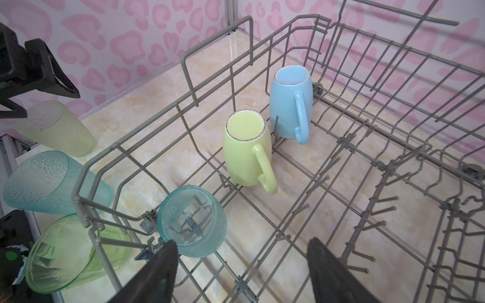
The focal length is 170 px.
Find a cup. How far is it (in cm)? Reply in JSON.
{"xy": [76, 142], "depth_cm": 34.7}
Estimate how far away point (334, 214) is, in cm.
31.3
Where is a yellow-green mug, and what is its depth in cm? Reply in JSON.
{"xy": [246, 142], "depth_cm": 22.0}
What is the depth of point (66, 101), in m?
0.456
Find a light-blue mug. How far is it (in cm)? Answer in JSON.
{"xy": [292, 91], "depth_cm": 27.1}
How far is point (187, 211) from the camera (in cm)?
18.1
